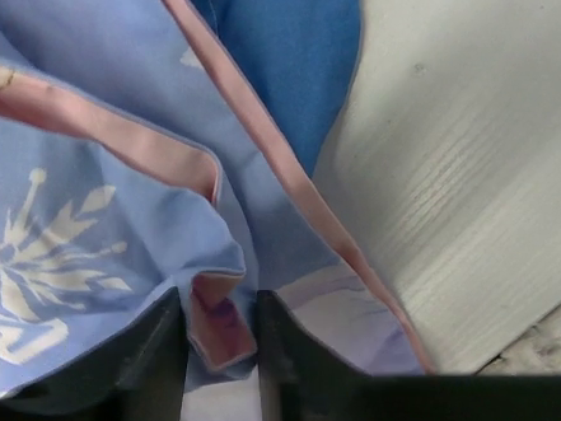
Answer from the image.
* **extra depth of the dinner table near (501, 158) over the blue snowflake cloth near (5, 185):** 5.6 cm.
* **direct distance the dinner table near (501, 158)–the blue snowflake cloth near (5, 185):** 15.0 cm.
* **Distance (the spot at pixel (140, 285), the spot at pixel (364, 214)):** 8.2 cm.
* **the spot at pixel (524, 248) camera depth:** 17.6 cm.
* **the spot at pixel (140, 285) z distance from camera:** 14.8 cm.
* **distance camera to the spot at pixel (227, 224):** 13.4 cm.
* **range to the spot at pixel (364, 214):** 18.1 cm.
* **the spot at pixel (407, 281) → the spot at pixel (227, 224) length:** 8.3 cm.
